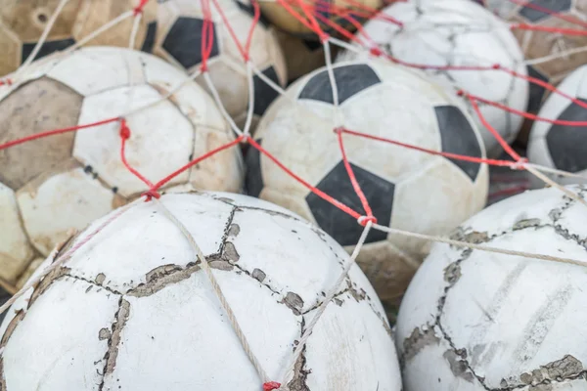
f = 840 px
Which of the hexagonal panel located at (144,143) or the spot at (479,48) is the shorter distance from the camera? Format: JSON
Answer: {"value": "hexagonal panel located at (144,143)"}
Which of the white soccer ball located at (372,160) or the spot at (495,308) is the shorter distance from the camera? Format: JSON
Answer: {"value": "spot at (495,308)"}
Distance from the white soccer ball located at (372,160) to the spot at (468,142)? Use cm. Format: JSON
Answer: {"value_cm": 10.1}
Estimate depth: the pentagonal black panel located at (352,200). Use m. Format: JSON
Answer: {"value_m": 0.723}
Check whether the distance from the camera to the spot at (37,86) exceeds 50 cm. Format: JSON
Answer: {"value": true}
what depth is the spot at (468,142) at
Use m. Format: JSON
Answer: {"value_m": 0.769}
